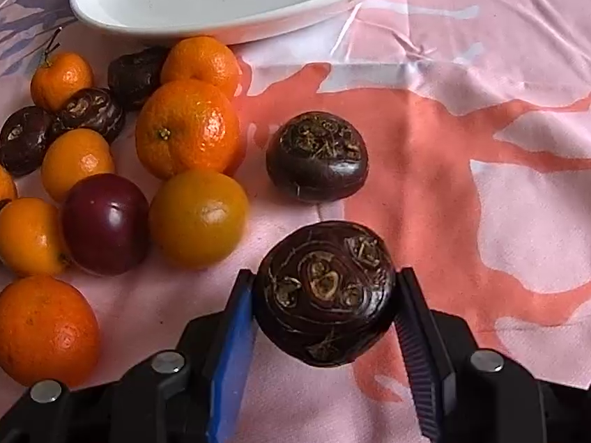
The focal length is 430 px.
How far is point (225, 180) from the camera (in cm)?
15.6
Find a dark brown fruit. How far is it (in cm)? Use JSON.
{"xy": [325, 285], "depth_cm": 10.9}
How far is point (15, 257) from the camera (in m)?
0.140
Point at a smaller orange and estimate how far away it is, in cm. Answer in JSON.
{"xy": [77, 153], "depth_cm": 16.5}
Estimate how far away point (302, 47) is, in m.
0.228
